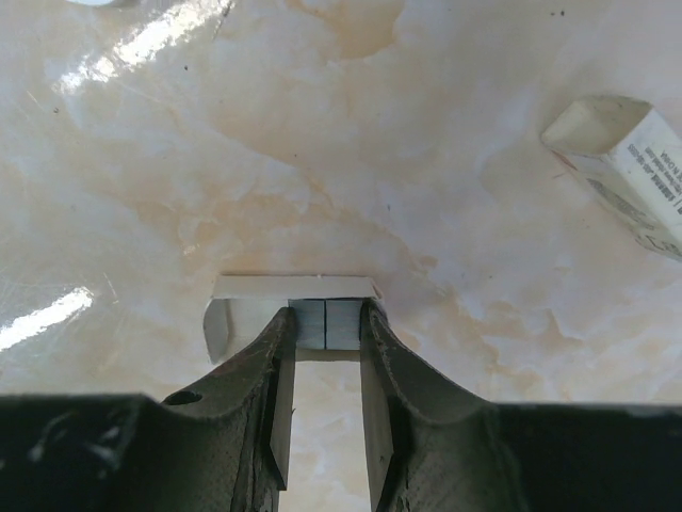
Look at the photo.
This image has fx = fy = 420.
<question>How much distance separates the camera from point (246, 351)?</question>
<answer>That's 10.1 cm.</answer>
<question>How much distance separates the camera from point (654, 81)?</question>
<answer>That's 12.6 cm.</answer>
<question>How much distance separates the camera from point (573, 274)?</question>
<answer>That's 15.8 cm.</answer>
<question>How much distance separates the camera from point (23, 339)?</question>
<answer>That's 15.2 cm.</answer>
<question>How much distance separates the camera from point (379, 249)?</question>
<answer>That's 14.6 cm.</answer>
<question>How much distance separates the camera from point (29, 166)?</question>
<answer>That's 12.3 cm.</answer>
